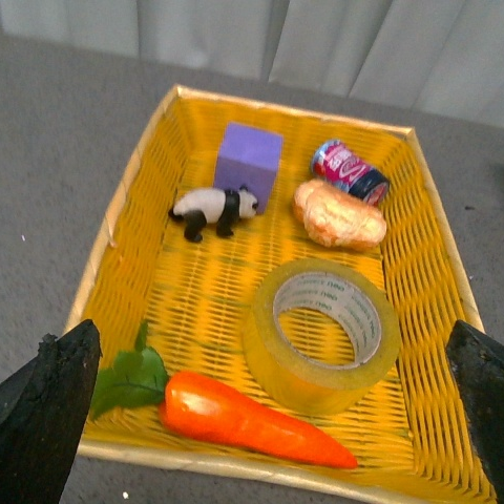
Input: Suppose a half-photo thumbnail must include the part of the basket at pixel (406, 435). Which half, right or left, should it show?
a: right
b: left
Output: a
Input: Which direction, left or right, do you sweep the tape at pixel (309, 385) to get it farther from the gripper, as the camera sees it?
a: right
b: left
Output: a
